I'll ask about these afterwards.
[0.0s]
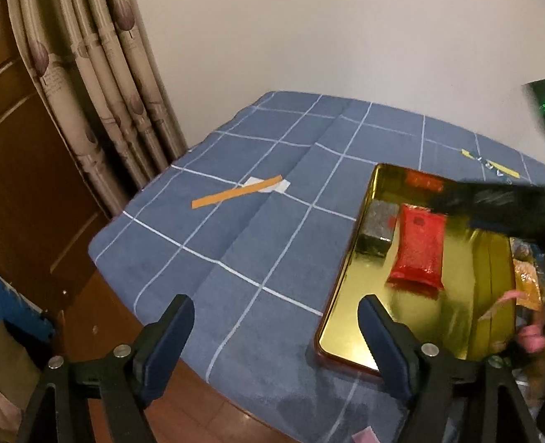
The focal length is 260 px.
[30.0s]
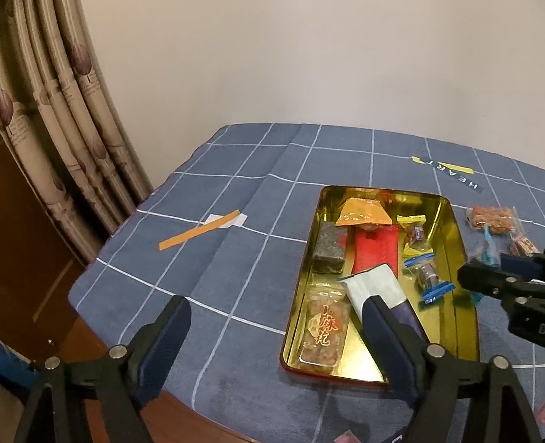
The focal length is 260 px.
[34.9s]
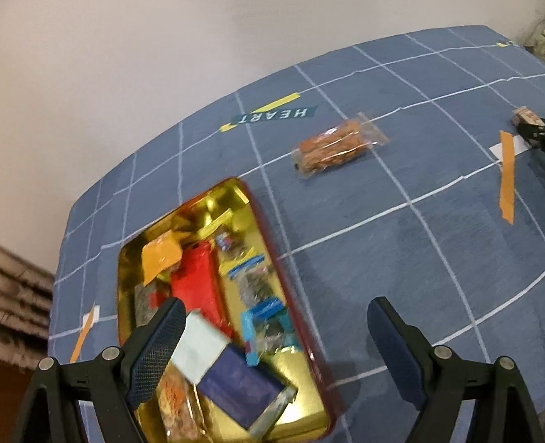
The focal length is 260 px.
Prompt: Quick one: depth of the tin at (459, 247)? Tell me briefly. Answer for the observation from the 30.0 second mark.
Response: About 0.232 m from the camera.

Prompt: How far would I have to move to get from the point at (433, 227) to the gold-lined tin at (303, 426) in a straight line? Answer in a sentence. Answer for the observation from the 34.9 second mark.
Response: It's about 0.202 m.

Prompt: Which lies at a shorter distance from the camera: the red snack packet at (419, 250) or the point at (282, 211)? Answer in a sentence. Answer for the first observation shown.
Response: That's the red snack packet at (419, 250).

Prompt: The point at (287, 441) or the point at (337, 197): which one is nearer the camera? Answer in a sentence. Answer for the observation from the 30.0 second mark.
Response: The point at (287, 441) sits closer.

